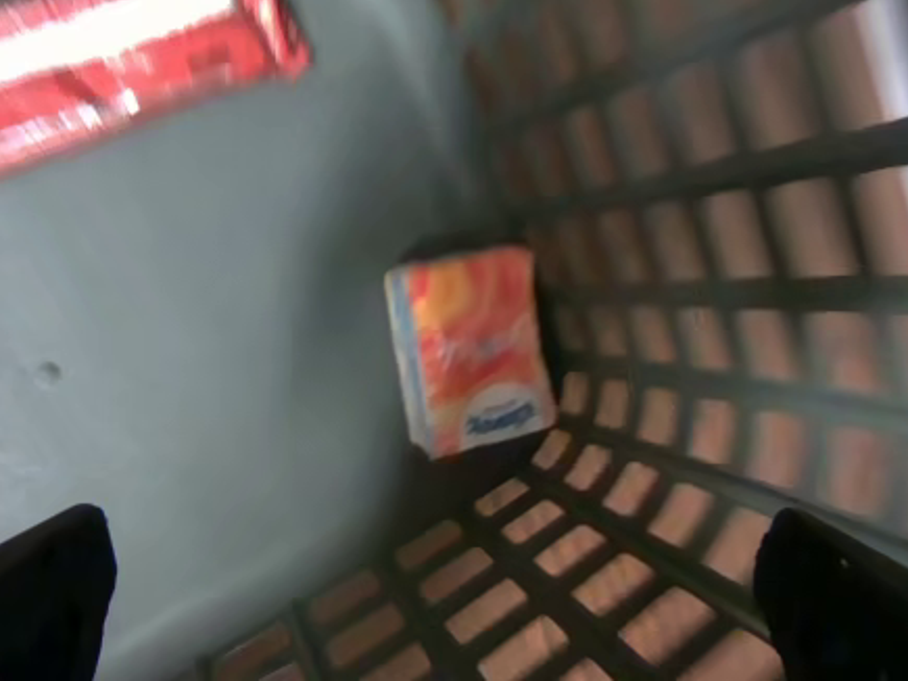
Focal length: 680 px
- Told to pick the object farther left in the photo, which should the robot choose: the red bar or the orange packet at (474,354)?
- the red bar
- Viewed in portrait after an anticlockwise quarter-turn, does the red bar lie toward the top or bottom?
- bottom
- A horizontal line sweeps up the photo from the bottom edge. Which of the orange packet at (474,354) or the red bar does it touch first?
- the orange packet
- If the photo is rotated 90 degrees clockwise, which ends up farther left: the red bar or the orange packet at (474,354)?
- the orange packet
